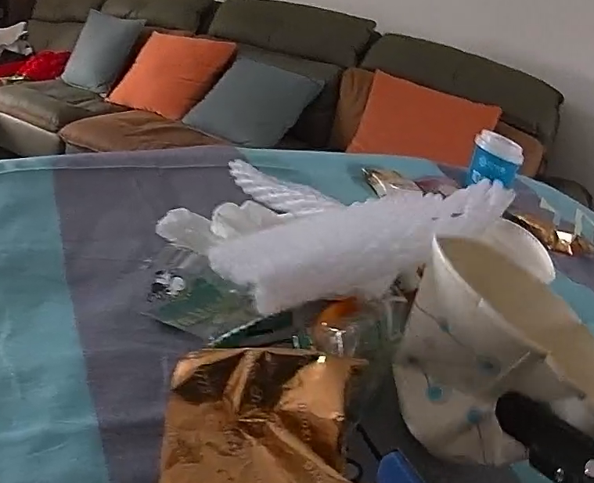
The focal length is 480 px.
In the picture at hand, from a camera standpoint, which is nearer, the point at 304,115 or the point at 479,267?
the point at 479,267

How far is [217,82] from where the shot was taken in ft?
5.826

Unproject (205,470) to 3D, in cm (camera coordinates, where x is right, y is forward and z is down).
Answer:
(-2.6, 13.4, 7.0)

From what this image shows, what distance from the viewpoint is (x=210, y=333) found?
21.4 centimetres

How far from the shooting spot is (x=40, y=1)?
2504 millimetres

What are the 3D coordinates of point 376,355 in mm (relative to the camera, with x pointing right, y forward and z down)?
(33, 189, 44)

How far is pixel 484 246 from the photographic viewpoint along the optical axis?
16.2cm

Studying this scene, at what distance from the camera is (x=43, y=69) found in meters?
2.099

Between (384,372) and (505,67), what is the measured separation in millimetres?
1590

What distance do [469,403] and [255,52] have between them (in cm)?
181.1

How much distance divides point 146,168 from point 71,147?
1.400 m

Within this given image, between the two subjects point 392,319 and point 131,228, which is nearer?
point 392,319

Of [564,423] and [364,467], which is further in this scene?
[364,467]

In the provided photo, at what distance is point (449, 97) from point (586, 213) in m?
0.867

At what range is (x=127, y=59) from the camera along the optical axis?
6.393 ft

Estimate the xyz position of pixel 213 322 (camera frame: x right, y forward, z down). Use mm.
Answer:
(-39, 222, 38)

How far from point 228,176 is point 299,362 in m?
0.257

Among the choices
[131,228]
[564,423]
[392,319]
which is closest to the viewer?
[564,423]

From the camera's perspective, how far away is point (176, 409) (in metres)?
0.144

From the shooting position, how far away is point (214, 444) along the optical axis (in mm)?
140

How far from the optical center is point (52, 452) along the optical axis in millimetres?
135

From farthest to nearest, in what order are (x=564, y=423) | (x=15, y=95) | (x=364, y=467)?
(x=15, y=95), (x=364, y=467), (x=564, y=423)

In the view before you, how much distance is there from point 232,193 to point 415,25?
1644 millimetres
